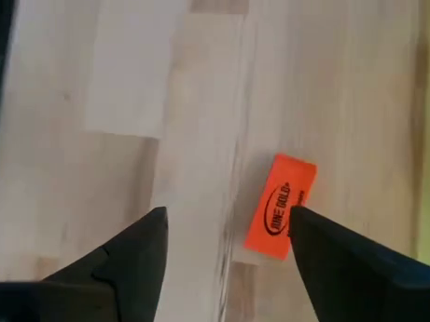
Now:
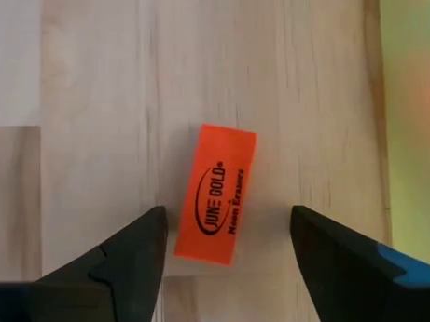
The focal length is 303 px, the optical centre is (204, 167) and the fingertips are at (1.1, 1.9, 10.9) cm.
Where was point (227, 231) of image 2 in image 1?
[286, 234]
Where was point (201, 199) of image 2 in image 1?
[269, 208]
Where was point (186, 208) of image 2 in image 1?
[257, 213]
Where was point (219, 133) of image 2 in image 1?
[289, 161]
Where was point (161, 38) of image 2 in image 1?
[254, 88]
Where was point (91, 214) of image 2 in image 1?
[187, 208]
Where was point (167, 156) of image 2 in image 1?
[247, 174]
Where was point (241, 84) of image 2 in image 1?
[309, 128]
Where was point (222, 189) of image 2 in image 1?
[286, 203]
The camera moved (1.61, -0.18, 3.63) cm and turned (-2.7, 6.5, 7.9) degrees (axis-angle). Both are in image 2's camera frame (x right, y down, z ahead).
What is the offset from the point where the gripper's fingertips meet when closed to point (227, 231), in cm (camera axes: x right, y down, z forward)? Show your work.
Same point in image 1: (286, 234)
Lens distortion: small
Corrected for the turn = (286, 234) rotated by (2.7, -6.5, -7.9) degrees = (257, 209)
Disparity in x = 257 - 227 = 30 px
Pixels from centre = 257 - 204 = 53 px
Depth = (focal length * move right - pixels from centre * move ahead) / disparity = (303 * 1.61 - 53 * 3.63) / 30 = (487.83 - 192.39) / 30 = 295.44 / 30 = 9.8 cm
Right of the camera = (x - centre x) * depth / focal length = (227 - 204) * 9.8 / 303 = 0.7 cm
Down from the camera = (y - centre y) * depth / focal length = (231 - 167) * 9.8 / 303 = 2.1 cm
Offset = (right, down, depth) - fingertips = (0.7, 2.1, 9.8) - (1.1, 1.9, 10.9) = (-0.4, 0.2, -1.1) cm
Would closing now pinch that exact spot? yes
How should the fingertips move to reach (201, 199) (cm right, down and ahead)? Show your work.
Same point in image 1: (269, 208)
Lens distortion: small
Corrected for the turn = (269, 208) rotated by (2.7, -6.5, -7.9) degrees = (238, 186)
Disparity in x = 238 - 201 = 37 px
Pixels from centre = 238 - 204 = 34 px
Depth = (focal length * move right - pixels from centre * move ahead) / disparity = (303 * 1.61 - 34 * 3.63) / 37 = (487.83 - 123.42) / 37 = 364.41 / 37 = 9.8 cm
Right of the camera = (x - centre x) * depth / focal length = (201 - 204) * 9.8 / 303 = -0.1 cm
Down from the camera = (y - centre y) * depth / focal length = (199 - 167) * 9.8 / 303 = 1.0 cm
Offset = (right, down, depth) - fingertips = (-0.1, 1.0, 9.8) - (1.1, 1.9, 10.9) = (-1.2, -0.9, -1.1) cm
Would closing now pinch that exact spot? maybe
